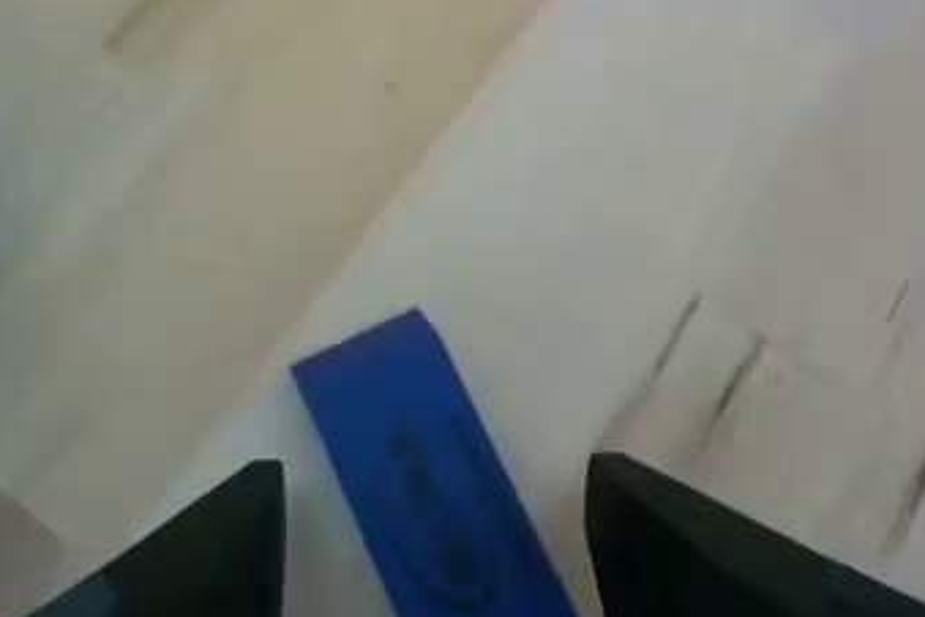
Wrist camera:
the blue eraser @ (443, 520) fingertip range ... 0.2in.
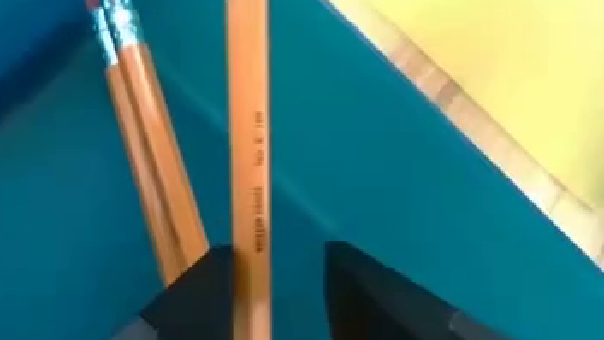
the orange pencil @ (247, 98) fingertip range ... 1.4in.
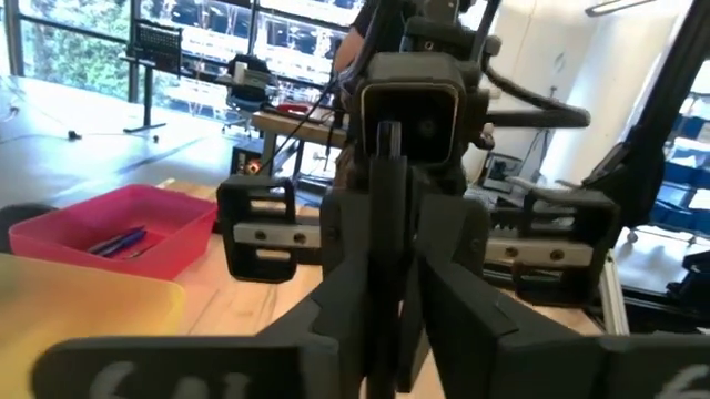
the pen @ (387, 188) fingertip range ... 1.0in.
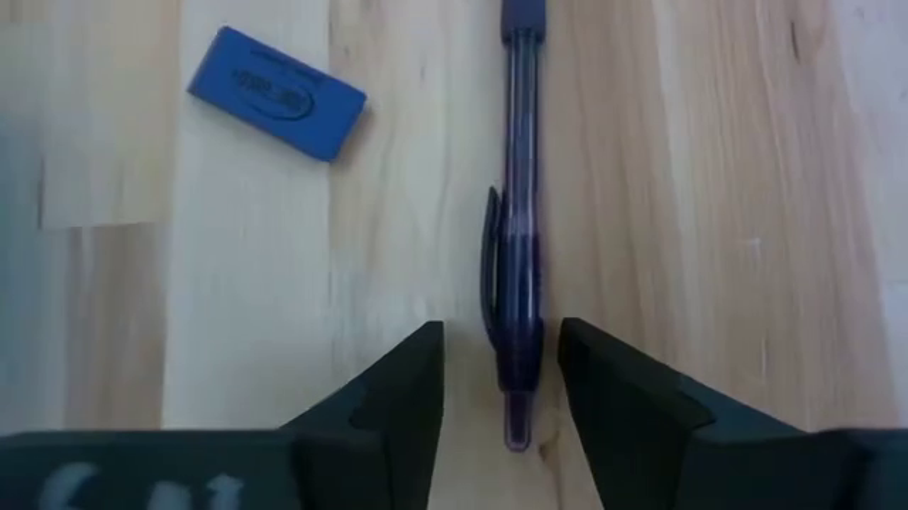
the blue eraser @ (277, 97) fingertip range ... 3.3in.
